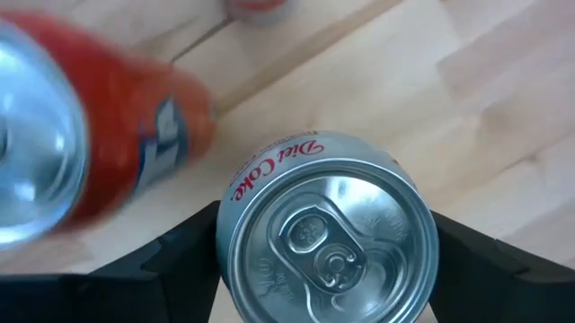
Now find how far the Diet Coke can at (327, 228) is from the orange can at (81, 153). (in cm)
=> approx. 6.2 cm
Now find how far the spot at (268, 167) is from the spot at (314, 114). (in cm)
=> approx. 12.1 cm
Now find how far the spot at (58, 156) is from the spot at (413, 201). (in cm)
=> approx. 8.7 cm
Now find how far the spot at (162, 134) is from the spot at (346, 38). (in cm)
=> approx. 13.4 cm
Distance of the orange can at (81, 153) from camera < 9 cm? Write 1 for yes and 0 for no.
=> 1
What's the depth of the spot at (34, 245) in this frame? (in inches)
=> approx. 7.8 in
